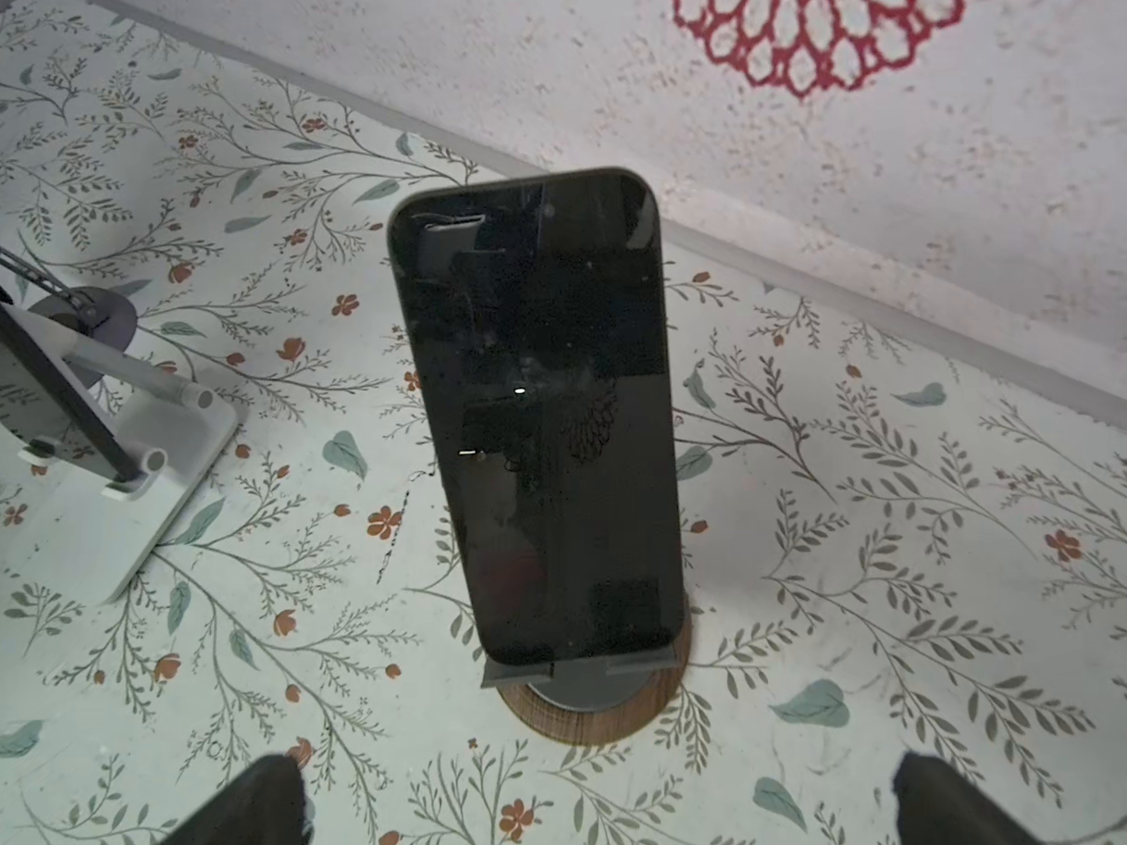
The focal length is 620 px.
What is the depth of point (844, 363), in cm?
34.5
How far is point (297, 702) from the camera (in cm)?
27.4
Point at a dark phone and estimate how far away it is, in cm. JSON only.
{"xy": [526, 262], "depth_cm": 16.3}
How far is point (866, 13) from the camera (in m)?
0.29
